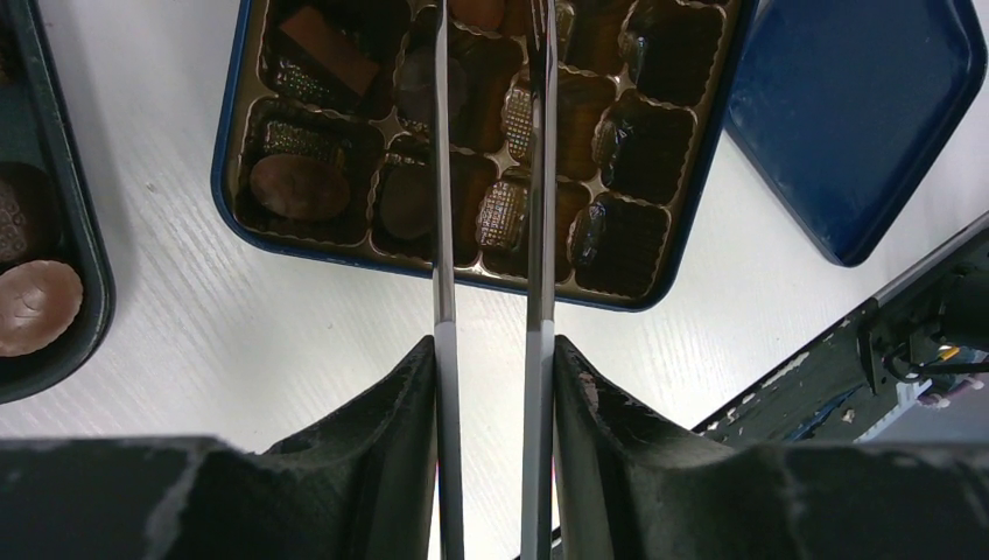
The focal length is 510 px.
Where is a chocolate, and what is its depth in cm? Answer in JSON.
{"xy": [39, 285], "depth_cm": 16.8}
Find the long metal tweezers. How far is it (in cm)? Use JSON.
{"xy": [533, 452], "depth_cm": 12.2}
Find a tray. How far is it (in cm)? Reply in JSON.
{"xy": [630, 180], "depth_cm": 22.7}
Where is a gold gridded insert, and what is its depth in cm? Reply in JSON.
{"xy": [602, 41], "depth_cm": 20.5}
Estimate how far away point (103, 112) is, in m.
0.178
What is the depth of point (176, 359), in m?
0.206
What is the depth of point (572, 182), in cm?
20.8
